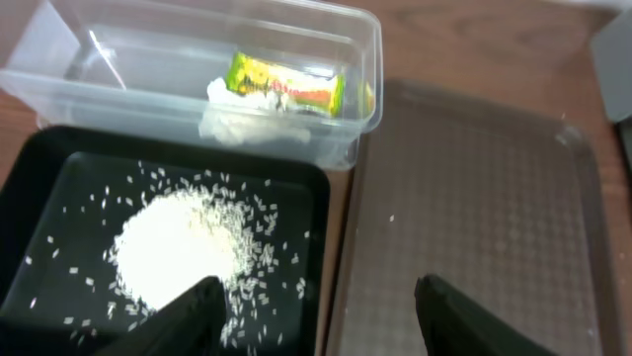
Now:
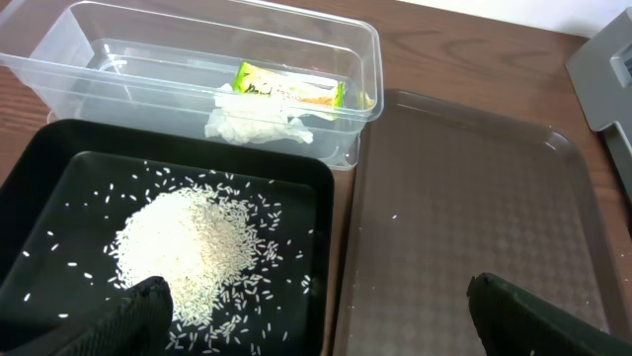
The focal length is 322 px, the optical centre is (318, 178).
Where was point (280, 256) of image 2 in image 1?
[276, 260]
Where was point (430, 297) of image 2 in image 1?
hidden
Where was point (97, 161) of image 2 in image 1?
[91, 163]
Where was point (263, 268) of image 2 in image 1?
[259, 272]
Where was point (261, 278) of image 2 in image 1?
[257, 283]
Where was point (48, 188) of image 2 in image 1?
[44, 193]
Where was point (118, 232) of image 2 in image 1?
[116, 238]
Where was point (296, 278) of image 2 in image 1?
[291, 281]
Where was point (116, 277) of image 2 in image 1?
[116, 283]
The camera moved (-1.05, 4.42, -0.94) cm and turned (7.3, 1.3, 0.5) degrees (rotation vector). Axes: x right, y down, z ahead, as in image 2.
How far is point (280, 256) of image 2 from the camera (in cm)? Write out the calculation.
In image 1: (276, 260)
Lens distortion: small
Corrected for the turn = (276, 260) rotated by (-7.3, -1.3, -0.5) degrees = (268, 306)
Parallax in y = 306 - 256 = 50 px
Pixels from centre = 306 - 178 = 128 px
Depth = (focal length * move down - pixels from centre * move ahead) / parallax = (322 * 4.42 - 128 * (-0.94)) / 50 = (1423.24 - (-120.32)) / 50 = 1543.56 / 50 = 30.9 cm
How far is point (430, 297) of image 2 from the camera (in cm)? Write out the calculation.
In image 1: hidden, so can't triangulate
Depth by eye ≈ 31.3 cm
